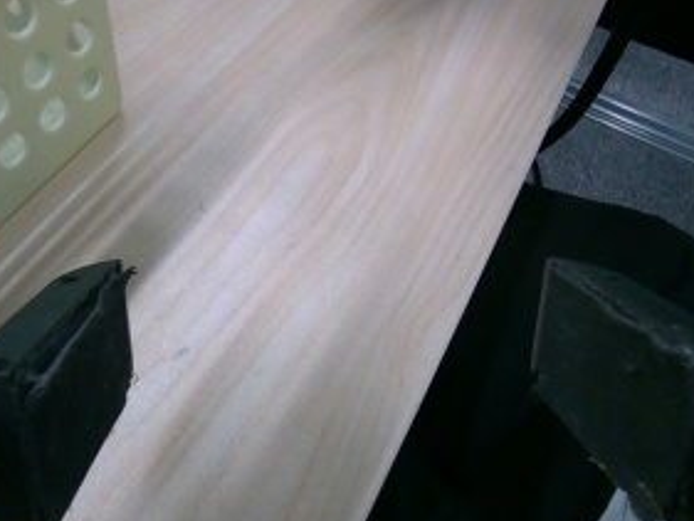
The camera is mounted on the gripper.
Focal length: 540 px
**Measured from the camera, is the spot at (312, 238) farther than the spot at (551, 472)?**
no

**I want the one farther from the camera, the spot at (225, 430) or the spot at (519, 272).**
the spot at (519, 272)

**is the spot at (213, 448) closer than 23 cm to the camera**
yes

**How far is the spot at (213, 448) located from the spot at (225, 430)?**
0.5 cm

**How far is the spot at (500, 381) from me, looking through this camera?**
27.9 cm

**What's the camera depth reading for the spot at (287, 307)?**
14.6 cm

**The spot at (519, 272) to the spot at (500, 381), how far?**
6.0 cm

